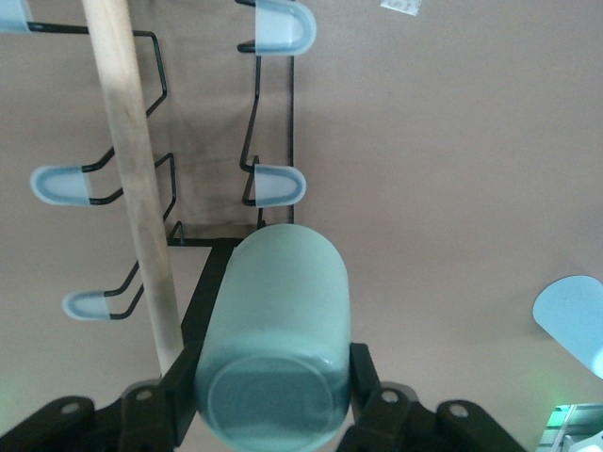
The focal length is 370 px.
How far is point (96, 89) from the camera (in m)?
0.29
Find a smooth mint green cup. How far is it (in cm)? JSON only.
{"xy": [273, 344], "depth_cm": 12.5}
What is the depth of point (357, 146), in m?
0.32
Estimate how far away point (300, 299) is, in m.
0.14
